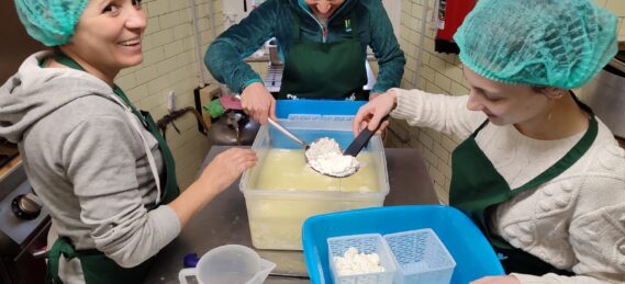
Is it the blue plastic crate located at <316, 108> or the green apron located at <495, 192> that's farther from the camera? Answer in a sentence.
Measured from the camera, the farther of the blue plastic crate located at <316, 108> and the green apron located at <495, 192> is the blue plastic crate.

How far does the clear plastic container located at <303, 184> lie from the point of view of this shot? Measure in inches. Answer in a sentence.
The distance from the camera to the clear plastic container located at <303, 184> is 60.2 inches.

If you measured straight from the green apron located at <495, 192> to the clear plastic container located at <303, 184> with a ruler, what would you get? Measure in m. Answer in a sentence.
Between the green apron located at <495, 192> and the clear plastic container located at <303, 184>, the distance is 0.516 metres.

